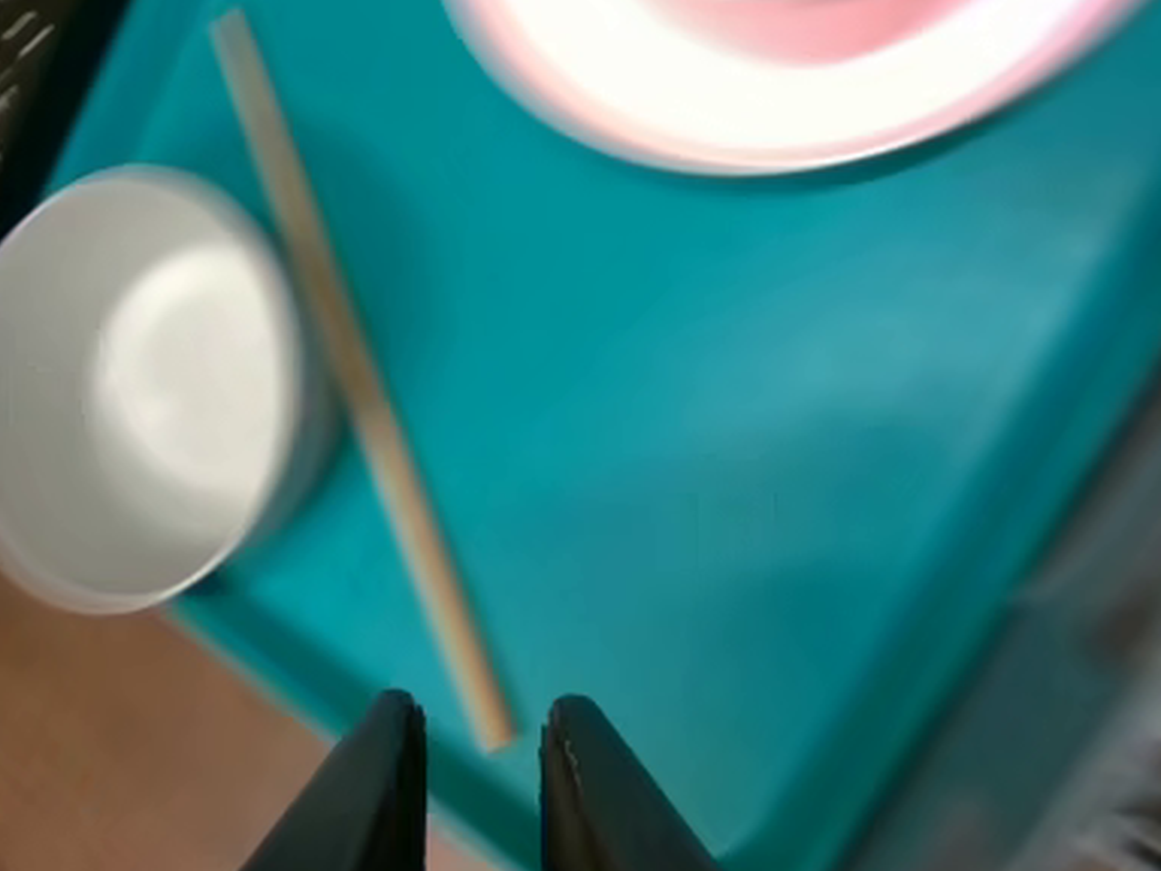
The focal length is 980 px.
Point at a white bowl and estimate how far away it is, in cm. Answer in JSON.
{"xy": [134, 400], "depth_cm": 32.1}
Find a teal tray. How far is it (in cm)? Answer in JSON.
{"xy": [766, 388], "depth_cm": 24.9}
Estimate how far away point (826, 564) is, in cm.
24.1
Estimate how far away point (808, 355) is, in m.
0.246
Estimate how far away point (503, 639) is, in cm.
27.2
